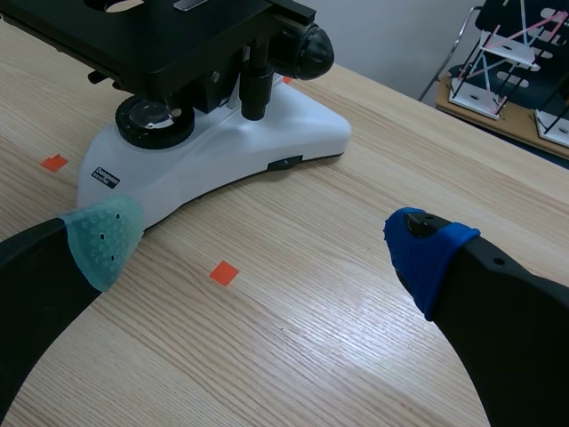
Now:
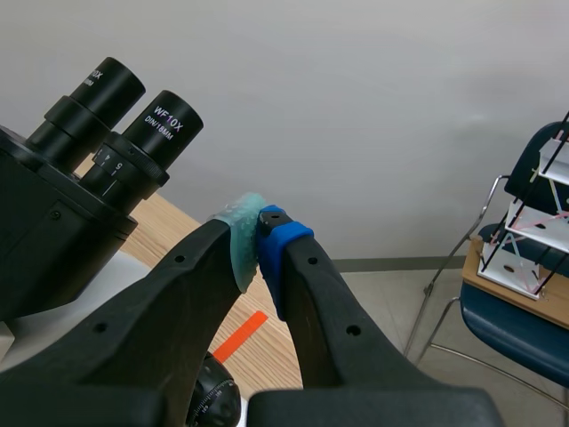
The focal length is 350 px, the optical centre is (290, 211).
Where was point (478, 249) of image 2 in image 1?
[448, 83]
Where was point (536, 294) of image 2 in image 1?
[497, 114]
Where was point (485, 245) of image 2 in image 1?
[454, 80]
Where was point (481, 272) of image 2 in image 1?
[452, 98]
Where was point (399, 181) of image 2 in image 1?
[373, 26]
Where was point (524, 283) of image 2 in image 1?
[487, 106]
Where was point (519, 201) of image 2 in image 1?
[488, 32]
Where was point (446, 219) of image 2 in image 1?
[412, 71]
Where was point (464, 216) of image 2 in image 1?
[429, 68]
